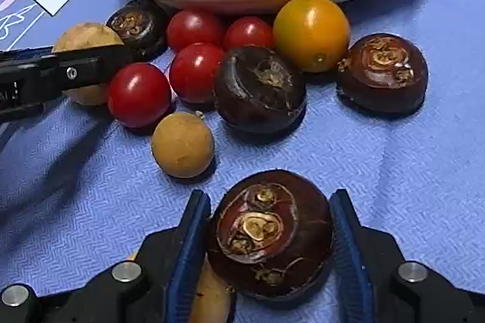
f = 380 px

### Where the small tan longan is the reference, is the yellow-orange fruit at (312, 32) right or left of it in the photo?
Right

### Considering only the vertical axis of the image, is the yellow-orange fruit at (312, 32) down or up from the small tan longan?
Up

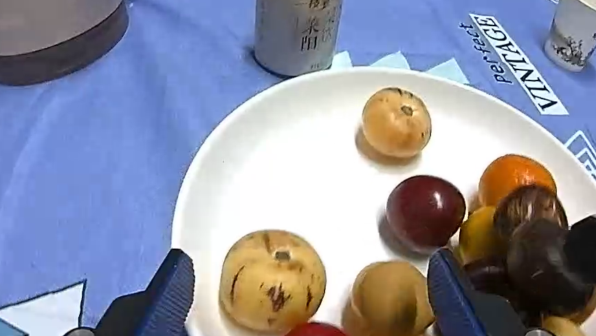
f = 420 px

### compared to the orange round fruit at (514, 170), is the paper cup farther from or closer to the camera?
Farther

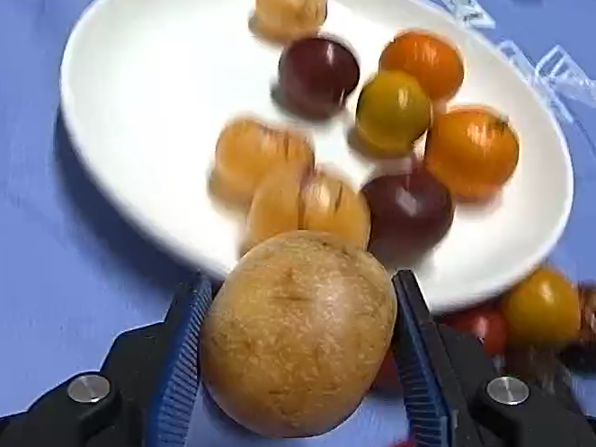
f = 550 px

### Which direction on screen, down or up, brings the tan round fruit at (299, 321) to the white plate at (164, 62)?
Up

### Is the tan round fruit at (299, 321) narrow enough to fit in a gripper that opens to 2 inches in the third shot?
Yes

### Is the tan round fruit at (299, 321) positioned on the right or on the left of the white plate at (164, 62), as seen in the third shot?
Right

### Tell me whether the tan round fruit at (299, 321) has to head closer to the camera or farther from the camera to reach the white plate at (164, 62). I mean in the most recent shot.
Farther

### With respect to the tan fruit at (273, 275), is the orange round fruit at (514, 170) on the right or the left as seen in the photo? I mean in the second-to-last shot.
Right

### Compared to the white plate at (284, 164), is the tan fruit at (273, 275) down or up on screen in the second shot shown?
Down

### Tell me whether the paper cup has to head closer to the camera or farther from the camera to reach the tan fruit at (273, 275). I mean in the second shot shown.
Closer

